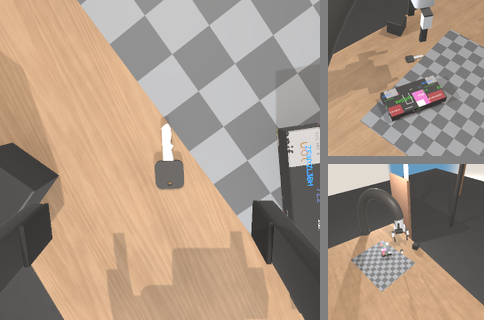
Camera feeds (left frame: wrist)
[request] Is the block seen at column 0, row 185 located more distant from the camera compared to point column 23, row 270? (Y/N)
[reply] N
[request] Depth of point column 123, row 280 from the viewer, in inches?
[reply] 10.3 inches
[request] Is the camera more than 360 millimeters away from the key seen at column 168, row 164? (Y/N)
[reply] N
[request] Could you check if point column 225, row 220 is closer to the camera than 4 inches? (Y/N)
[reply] N
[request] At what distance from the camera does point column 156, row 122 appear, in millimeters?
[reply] 233 millimeters
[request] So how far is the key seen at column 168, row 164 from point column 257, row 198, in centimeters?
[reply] 7.8 centimeters
